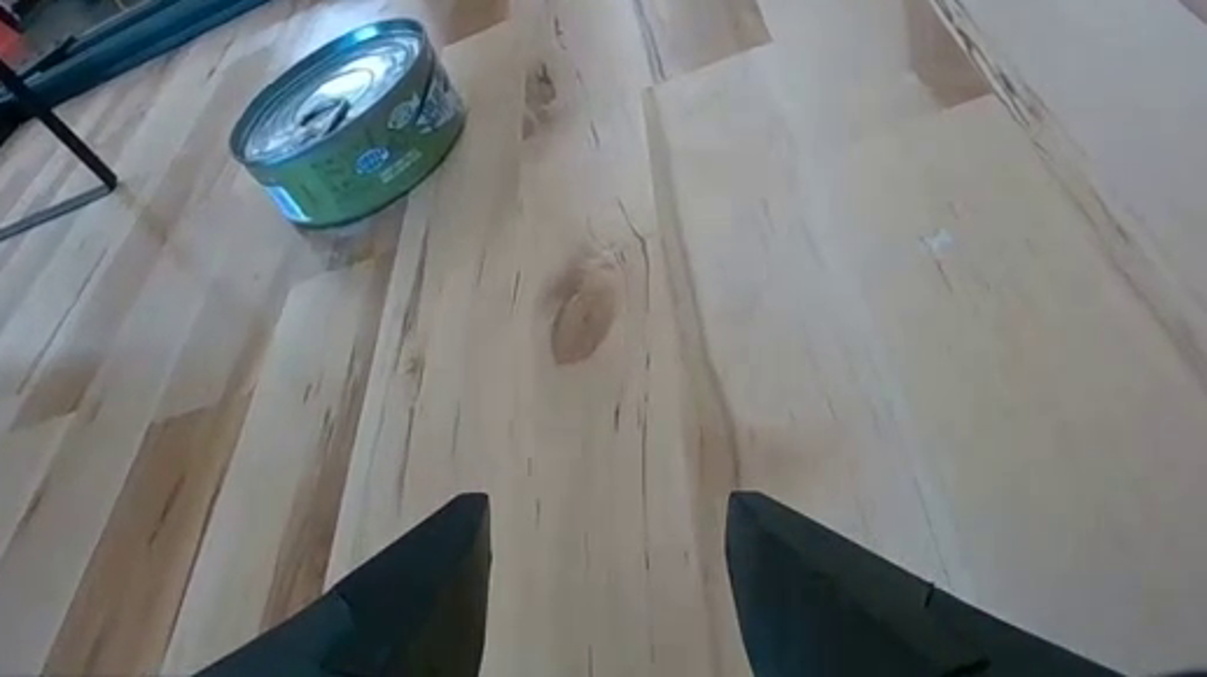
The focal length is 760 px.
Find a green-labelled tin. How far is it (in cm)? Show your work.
Location: (351, 122)
Endpoints: (267, 188), (440, 65)
Apparent size = sqrt((440 - 267)**2 + (188 - 65)**2) = 212 px
Real size ~ 7.7 cm
Depth = focal length * real size / apparent size = 760 * 7.7 / 212 = 27.6 cm
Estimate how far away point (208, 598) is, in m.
0.188
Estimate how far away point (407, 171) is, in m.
0.269
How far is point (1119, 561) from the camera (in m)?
0.114
